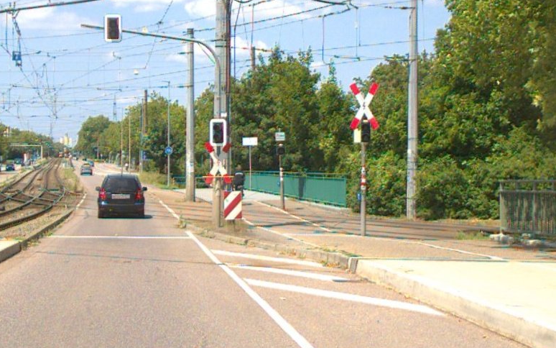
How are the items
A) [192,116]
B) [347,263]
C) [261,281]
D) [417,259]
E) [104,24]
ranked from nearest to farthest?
[261,281] < [417,259] < [347,263] < [104,24] < [192,116]

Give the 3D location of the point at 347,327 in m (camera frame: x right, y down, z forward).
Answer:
(0.74, 1.58, 12.68)

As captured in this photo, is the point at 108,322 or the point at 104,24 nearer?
the point at 108,322

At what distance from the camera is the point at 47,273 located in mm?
19048

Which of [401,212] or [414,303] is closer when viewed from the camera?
[414,303]

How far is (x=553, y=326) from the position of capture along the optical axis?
36.9ft

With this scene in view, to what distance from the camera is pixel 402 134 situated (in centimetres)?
4472

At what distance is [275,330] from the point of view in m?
12.3

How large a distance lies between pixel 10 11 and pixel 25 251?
18116mm

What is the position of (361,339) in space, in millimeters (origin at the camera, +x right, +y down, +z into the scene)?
(826, 1577, 11726)

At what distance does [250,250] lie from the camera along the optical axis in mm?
26531

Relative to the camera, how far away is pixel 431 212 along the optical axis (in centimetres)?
4229

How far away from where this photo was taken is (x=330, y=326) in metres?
12.8

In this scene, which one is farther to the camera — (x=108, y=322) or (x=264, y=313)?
(x=264, y=313)

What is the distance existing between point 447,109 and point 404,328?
102 feet

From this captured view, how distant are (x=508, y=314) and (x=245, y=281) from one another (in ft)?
21.2

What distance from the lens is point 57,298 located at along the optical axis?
15.1m

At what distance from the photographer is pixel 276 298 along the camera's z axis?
15768 millimetres

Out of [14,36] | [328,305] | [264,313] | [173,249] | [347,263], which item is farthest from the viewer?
[14,36]

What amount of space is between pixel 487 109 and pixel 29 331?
3277 centimetres

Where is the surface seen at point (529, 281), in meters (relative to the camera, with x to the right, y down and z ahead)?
(3.24, 1.33, 15.42)

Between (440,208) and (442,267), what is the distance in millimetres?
24517

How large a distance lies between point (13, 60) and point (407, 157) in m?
15.2
